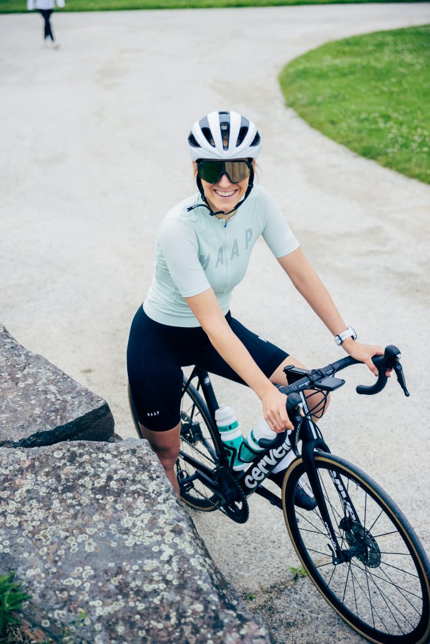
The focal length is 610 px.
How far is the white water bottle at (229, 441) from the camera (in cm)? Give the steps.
Endpoints: (221, 406), (243, 469)
True size ≈ 36.8 cm
Size in pixels = √((243 − 221)² + (469 − 406)²) = 67 px
Distance from the camera = focal length × true size ÷ size in pixels = 610 × 36.8 ÷ 67 = 335.0 cm
